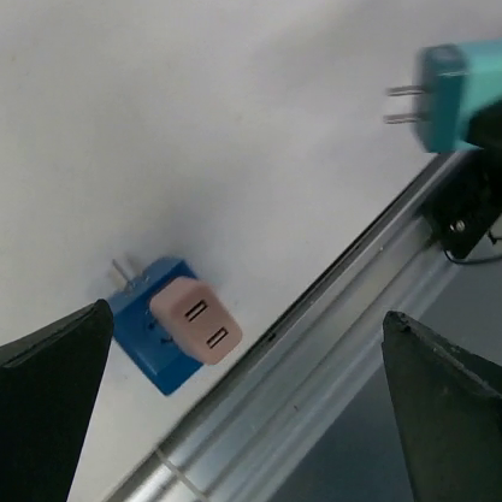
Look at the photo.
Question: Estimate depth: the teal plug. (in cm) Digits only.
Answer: 18.4

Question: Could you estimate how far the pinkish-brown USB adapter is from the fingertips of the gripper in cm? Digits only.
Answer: 8.7

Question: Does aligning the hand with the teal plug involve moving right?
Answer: Yes

